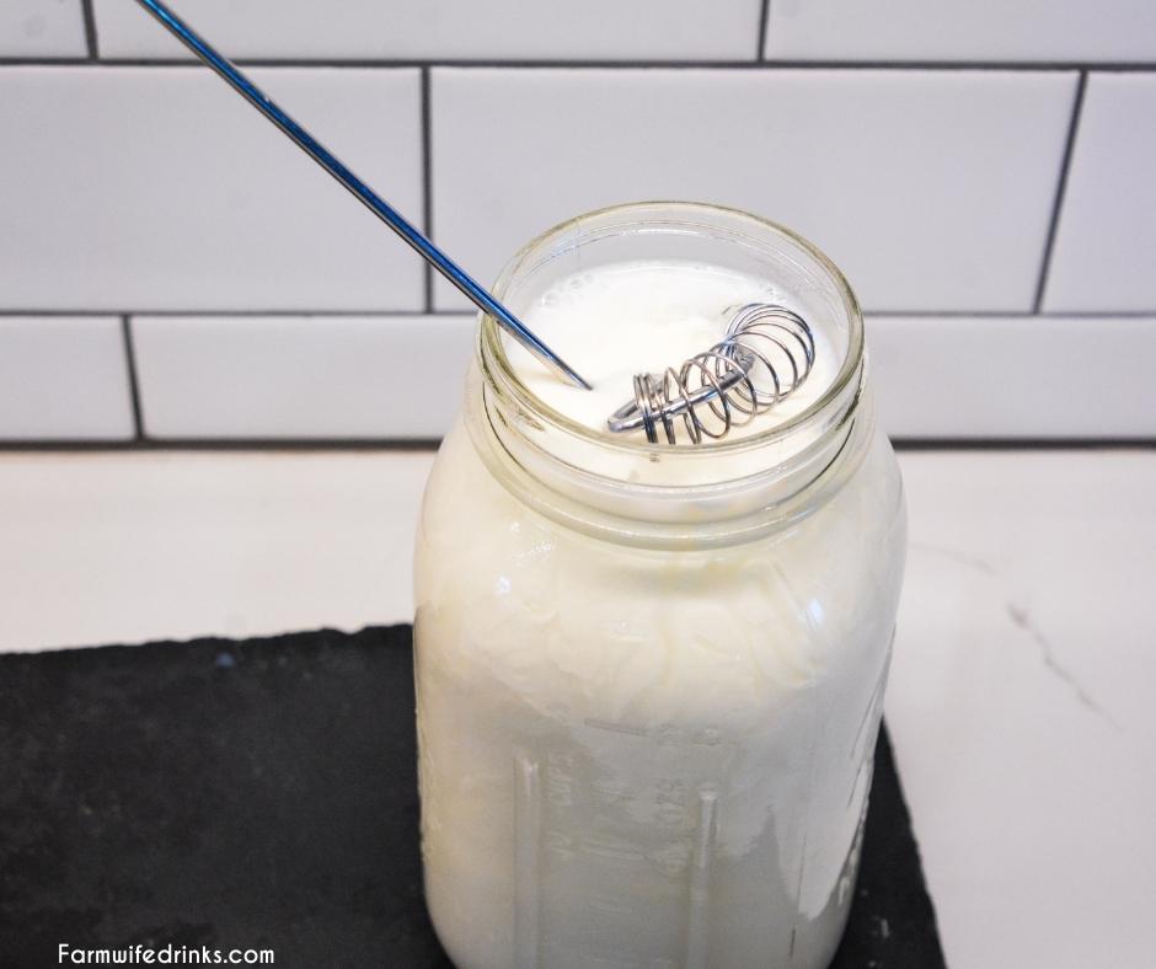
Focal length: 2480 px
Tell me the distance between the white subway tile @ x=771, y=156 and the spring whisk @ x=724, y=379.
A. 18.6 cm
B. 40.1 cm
A
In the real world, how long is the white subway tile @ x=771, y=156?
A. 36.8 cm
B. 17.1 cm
B
